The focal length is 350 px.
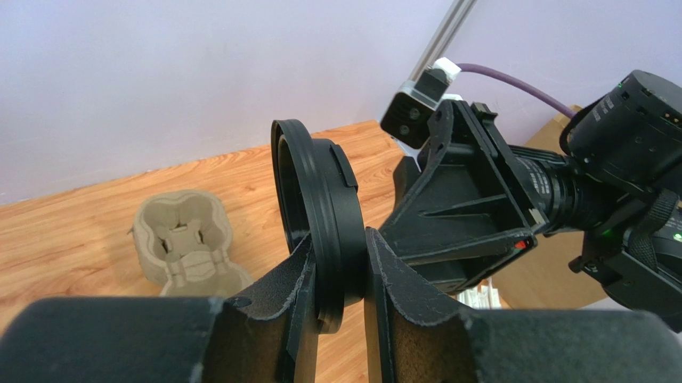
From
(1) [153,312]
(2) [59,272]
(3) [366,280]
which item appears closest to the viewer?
(1) [153,312]

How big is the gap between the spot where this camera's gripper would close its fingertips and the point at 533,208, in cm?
10.8

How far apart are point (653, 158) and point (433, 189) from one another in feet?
0.433

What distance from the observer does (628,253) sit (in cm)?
21.9

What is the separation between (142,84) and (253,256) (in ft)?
0.928

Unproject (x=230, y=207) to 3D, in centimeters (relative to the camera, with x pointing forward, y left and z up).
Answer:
(57.6, 19.2, -2.2)

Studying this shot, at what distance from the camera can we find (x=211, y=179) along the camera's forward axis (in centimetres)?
59.6

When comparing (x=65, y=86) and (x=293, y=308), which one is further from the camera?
(x=65, y=86)

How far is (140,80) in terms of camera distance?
0.433 m

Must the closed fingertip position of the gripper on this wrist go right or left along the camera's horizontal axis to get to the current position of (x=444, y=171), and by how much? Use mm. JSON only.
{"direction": "right", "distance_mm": 58}

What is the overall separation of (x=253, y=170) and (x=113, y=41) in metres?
0.304

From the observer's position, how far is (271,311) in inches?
2.65

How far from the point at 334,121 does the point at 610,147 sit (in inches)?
24.21

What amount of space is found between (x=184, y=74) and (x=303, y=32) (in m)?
0.186

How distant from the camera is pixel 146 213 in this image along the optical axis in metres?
0.418

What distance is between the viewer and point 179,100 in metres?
0.490

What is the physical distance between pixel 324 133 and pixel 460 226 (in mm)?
626

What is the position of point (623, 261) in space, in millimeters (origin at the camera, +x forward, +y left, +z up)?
(220, -179, -43)

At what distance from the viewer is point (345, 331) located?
51.9 cm

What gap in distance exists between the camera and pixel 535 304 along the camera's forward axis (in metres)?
0.632

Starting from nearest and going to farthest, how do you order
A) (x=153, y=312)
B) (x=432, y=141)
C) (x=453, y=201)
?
(x=153, y=312) → (x=453, y=201) → (x=432, y=141)

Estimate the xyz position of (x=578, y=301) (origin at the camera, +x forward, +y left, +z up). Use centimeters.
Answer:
(57.1, -38.8, -17.8)

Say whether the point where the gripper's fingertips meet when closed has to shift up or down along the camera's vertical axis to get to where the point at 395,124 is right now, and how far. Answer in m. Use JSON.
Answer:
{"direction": "up", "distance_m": 0.076}

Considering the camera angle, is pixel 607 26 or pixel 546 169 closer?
pixel 546 169

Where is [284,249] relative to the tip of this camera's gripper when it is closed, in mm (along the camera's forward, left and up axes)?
(415, 100, -71)

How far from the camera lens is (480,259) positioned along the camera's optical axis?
0.662 feet
